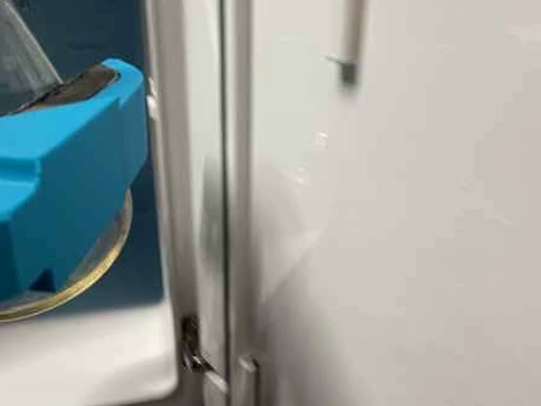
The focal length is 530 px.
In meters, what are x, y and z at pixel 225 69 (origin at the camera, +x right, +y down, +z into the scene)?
(-0.017, -0.050, 0.194)

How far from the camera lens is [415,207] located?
0.486 feet

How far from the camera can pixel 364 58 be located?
0.484 feet

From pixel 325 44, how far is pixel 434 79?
40 millimetres

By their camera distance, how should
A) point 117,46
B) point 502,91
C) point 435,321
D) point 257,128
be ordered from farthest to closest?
point 117,46 → point 257,128 → point 435,321 → point 502,91

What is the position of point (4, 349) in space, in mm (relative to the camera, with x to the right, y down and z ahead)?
(-175, 96, 352)

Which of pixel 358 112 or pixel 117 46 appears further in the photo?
pixel 117 46

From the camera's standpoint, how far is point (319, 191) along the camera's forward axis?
0.18 metres

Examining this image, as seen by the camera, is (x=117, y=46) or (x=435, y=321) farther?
(x=117, y=46)

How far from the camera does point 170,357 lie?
0.34m

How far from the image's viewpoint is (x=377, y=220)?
16.2cm

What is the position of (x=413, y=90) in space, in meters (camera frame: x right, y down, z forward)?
(0.037, -0.029, 0.138)

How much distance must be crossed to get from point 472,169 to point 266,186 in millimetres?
89

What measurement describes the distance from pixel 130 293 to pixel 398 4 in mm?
325

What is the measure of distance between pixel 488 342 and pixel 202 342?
0.564ft

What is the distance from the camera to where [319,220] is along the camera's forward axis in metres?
0.18

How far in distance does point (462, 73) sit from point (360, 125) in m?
0.04

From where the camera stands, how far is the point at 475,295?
14.0 cm

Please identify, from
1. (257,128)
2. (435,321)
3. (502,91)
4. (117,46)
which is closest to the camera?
(502,91)

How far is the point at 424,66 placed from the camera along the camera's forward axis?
5.25 inches

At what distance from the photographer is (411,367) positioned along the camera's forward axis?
16.7cm

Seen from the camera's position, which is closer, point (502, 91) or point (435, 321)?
point (502, 91)

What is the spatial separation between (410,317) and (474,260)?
32mm
